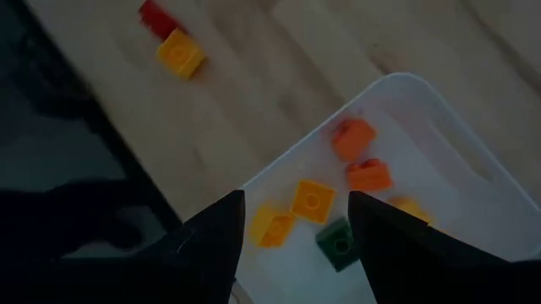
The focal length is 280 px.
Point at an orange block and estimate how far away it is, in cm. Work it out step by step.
Location: (356, 133)
Edge pixels: (336, 152), (366, 123)
Apparent size = √((366 − 336)² + (152 − 123)²) = 42 px
Real size ≈ 3.4 cm
Distance = focal length × real size ÷ apparent size = 280 × 3.4 ÷ 42 = 22.7 cm
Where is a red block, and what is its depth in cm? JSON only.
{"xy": [162, 24], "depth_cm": 25.2}
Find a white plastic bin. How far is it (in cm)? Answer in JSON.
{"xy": [479, 207], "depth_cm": 23.4}
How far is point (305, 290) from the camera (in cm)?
25.5
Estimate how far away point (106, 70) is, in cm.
29.5
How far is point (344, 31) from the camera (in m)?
0.255
